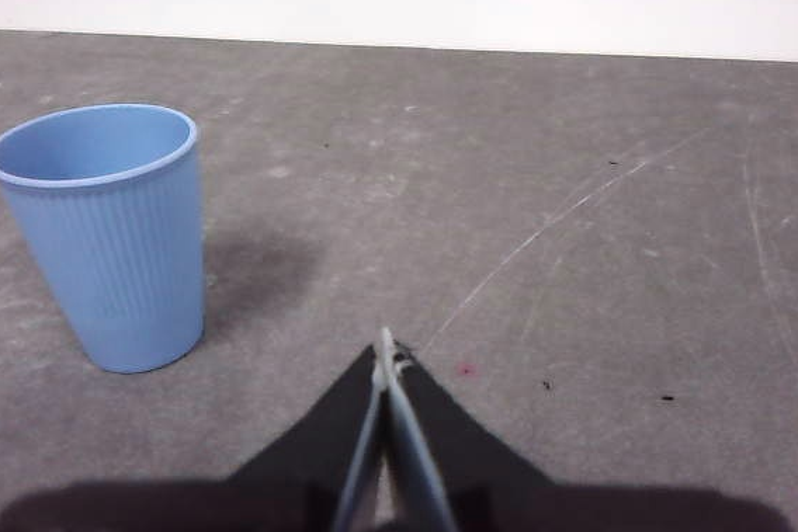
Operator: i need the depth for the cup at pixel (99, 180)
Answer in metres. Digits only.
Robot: 0.235
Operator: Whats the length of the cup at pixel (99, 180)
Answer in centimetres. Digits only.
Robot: 12.2
